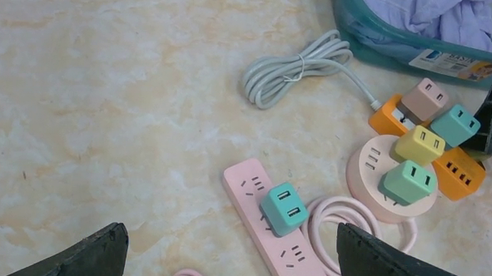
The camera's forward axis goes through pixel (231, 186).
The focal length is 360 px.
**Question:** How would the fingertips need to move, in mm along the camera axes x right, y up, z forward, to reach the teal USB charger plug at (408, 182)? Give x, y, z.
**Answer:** 187, 23, 230

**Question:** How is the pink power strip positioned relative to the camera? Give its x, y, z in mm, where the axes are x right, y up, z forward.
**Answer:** 57, -69, 361

